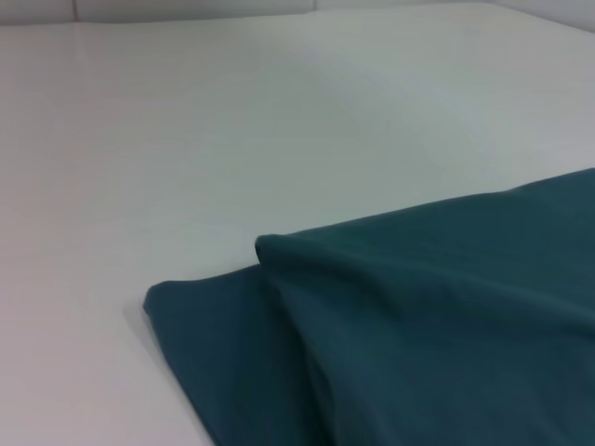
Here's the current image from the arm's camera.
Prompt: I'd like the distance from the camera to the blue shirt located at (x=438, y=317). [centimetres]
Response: 30.1 centimeters

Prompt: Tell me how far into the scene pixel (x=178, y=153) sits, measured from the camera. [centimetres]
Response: 48.5 centimeters

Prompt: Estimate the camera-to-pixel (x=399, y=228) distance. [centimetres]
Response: 37.6 centimeters

